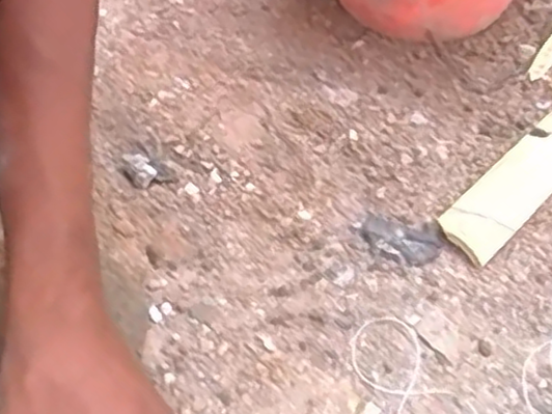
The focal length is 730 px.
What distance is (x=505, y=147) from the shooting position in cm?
54.5

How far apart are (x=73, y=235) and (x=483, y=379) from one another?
0.267 m

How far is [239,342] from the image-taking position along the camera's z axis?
45.7 cm

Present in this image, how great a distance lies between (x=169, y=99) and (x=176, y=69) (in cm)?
3.4

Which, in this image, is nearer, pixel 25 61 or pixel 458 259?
pixel 25 61

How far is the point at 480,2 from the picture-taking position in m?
0.560

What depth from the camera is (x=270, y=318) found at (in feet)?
1.560

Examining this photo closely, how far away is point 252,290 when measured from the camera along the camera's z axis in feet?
1.601

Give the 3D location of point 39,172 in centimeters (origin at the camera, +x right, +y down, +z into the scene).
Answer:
(-10.1, -1.5, 31.1)

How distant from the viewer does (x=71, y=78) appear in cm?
32.7

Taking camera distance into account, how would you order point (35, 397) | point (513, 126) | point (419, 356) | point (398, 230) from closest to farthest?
point (35, 397) → point (419, 356) → point (398, 230) → point (513, 126)

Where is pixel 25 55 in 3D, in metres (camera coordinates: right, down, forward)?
(-0.110, -0.066, 0.316)

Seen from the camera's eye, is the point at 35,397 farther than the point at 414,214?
No

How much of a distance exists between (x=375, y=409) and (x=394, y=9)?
29.1 cm

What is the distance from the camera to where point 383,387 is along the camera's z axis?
1.459ft

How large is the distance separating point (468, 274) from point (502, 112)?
147 mm

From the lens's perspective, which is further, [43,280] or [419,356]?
[419,356]

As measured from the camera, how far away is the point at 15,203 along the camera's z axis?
313 millimetres

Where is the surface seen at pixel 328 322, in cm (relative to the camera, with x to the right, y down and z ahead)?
(3.3, 7.3, 46.7)

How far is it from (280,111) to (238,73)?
0.053 m

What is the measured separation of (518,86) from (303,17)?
182 millimetres

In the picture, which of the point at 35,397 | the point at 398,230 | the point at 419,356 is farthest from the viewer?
the point at 398,230

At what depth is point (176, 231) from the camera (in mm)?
504
